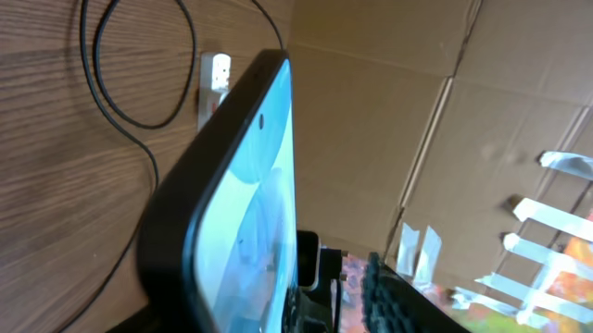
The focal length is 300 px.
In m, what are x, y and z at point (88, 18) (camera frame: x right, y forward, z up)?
(-0.208, 0.296, 0.149)

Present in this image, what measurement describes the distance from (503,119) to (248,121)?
0.875 meters

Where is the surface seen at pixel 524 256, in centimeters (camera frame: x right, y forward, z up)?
(63.1, 82.6, -24.9)

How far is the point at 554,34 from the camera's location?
67.9cm

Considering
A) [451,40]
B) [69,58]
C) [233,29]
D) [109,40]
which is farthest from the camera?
[451,40]

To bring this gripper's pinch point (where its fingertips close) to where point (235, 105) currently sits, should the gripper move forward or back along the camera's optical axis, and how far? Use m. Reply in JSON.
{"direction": "back", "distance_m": 0.032}

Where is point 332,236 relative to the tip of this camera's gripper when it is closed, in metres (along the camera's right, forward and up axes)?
(0.115, 0.893, -0.193)

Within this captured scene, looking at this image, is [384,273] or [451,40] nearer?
[384,273]

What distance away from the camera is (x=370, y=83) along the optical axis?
0.819 metres

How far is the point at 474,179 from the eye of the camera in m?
0.807

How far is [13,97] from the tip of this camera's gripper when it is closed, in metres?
0.305

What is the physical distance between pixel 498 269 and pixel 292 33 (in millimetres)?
896

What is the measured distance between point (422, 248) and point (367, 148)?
0.351 m

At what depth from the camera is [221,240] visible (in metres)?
0.050

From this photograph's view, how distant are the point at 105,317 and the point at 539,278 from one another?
1.043m

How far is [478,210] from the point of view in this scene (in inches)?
32.57

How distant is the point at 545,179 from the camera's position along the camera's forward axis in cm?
75.8

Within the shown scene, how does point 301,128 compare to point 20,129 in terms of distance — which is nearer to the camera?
point 20,129

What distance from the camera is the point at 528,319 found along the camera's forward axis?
877mm

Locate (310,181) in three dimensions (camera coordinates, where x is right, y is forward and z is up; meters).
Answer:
(0.042, 0.953, -0.046)

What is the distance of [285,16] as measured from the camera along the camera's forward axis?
78.0 cm

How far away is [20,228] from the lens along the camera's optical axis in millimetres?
291

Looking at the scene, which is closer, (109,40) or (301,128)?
(109,40)

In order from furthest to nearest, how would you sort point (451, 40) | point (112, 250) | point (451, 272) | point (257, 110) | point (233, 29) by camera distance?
1. point (451, 272)
2. point (451, 40)
3. point (233, 29)
4. point (112, 250)
5. point (257, 110)

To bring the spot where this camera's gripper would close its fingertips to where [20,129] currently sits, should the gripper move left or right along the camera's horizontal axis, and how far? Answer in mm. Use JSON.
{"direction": "left", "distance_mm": 247}

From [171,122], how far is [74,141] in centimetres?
15.6

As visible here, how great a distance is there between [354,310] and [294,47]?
2.935 feet
